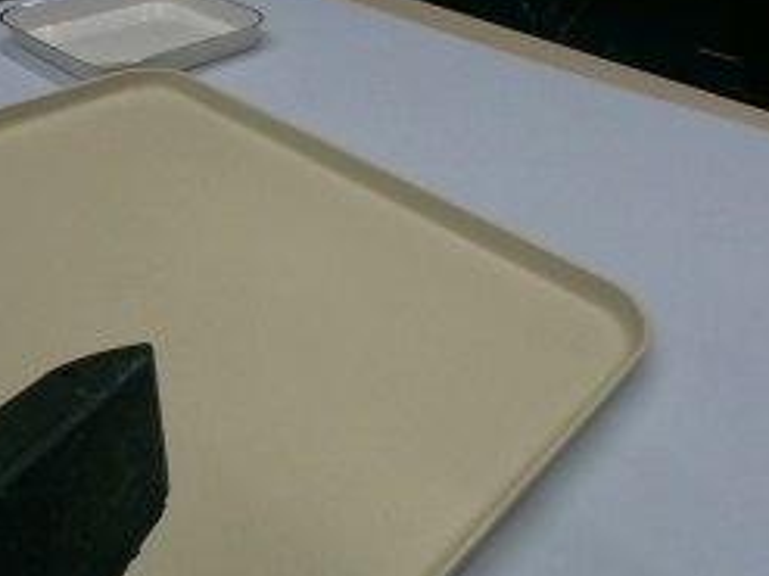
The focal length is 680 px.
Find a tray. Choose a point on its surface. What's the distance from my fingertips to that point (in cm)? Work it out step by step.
Where the fingertips would meet: at (485, 365), depth ≈ 11.2 cm
Tray: at (144, 23), depth ≈ 54.5 cm
Forward = object depth - fingertip depth = 54.5 - 11.2 = 43.3 cm
Right of the fingertips ≈ -24.1 cm
Down from the fingertips ≈ -25.2 cm
Straight-line distance = √(forward² + right² + down²) = √(43.3² + (-24.1)² + (-25.2)²) = 55.6 cm
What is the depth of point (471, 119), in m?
0.444
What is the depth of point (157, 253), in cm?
31.5
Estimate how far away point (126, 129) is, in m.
0.405
